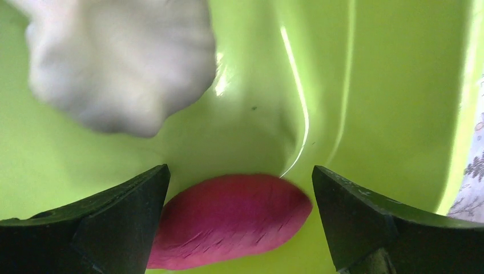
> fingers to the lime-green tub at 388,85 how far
89 mm
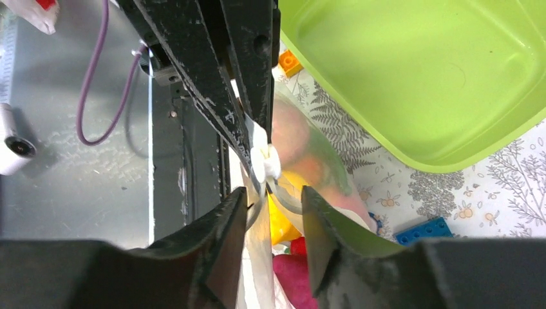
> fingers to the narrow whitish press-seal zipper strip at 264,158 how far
20 mm
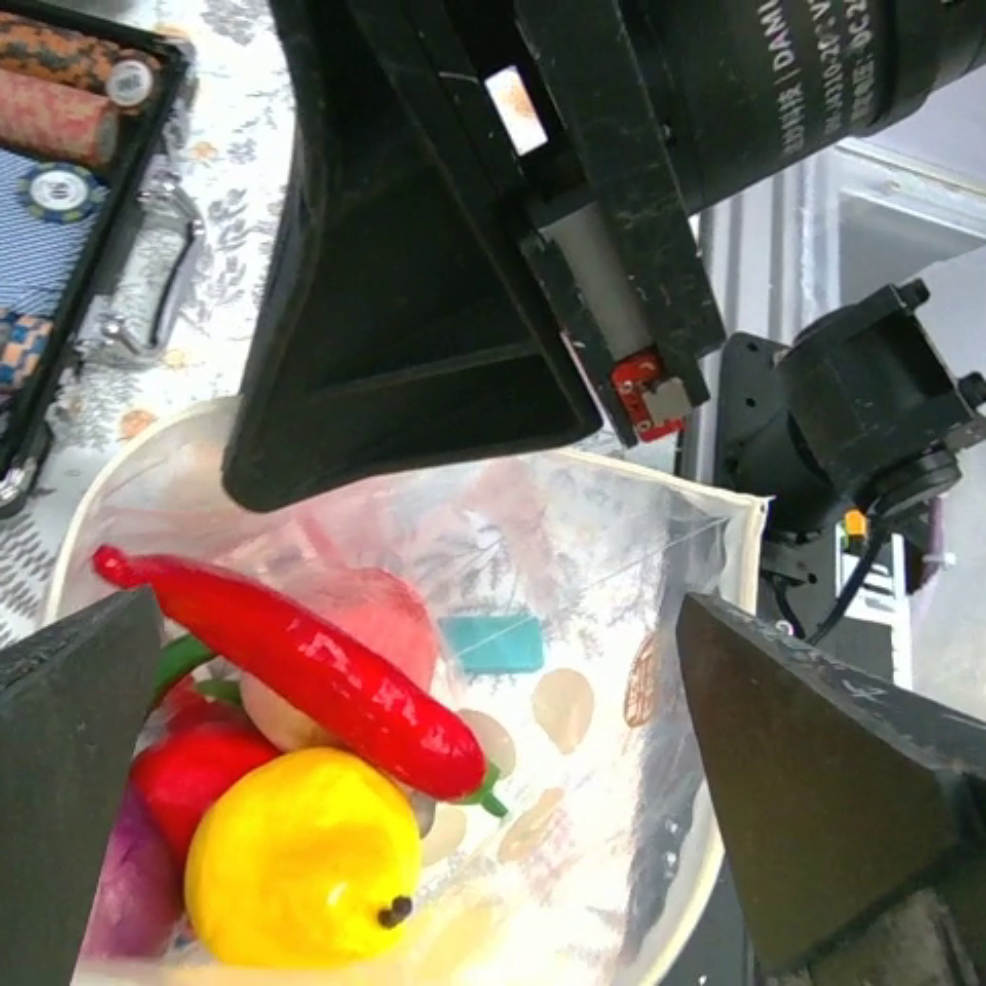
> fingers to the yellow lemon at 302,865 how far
133 mm
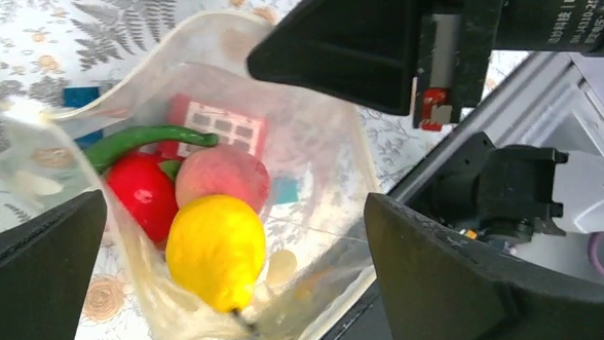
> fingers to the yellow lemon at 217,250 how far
125 mm
